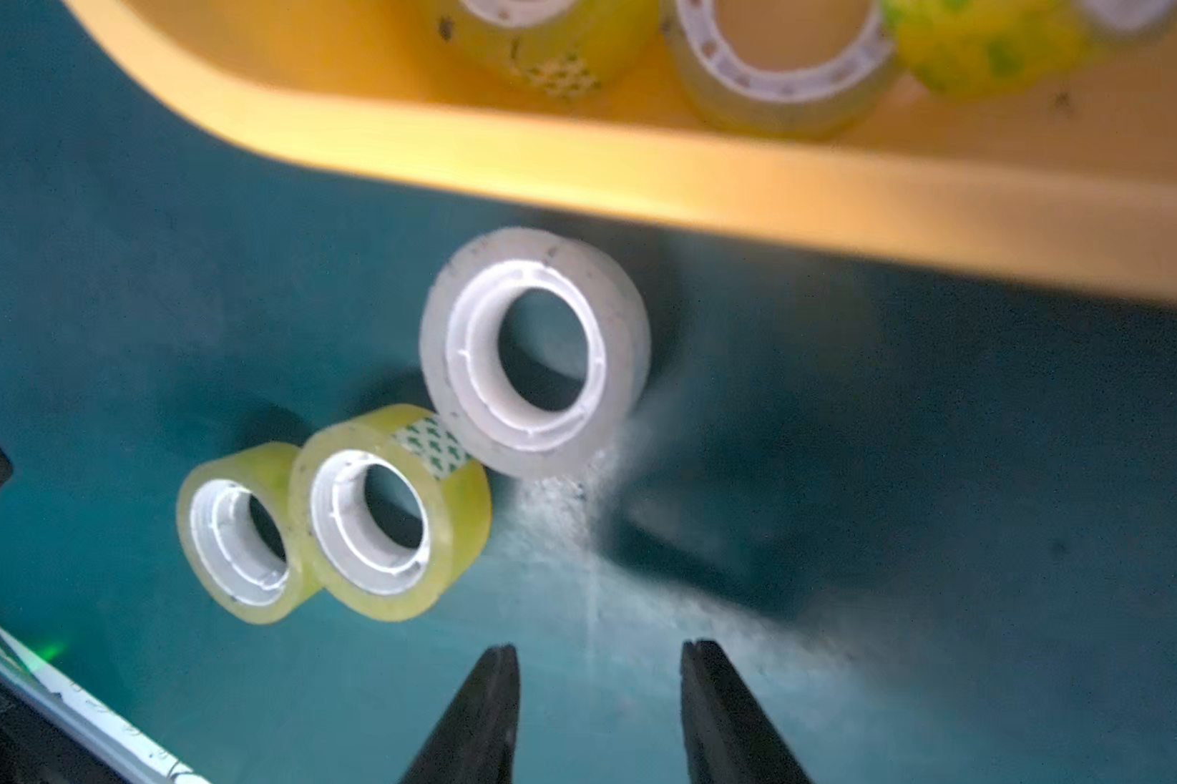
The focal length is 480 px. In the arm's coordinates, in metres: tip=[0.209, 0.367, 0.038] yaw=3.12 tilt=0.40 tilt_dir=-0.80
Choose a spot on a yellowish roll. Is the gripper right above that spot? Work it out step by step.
Yellowish roll: pixel (388, 512)
Going straight down, the gripper lands at: (620, 613)
Error right in the image ≈ -0.067 m
Error up in the image ≈ 0.018 m
Image right, in the arm's axes = (cos(yaw), sin(yaw)) = (cos(3.12), sin(3.12)) = (-1.000, 0.022)
Image up, in the arm's axes = (-sin(yaw), cos(yaw)) = (-0.022, -1.000)
Move = error right × image right + error up × image up = -0.067 × (-1.000, 0.022) + 0.018 × (-0.022, -1.000) = (0.067, -0.019) m
Target = tip + move = (0.209, 0.367) + (0.067, -0.019) = (0.276, 0.348) m
Distance to move = √(0.067² + (-0.019)²) = 0.070 m
Lined up (within 0.02 m)? 0.070 ≥ 0.02, so no
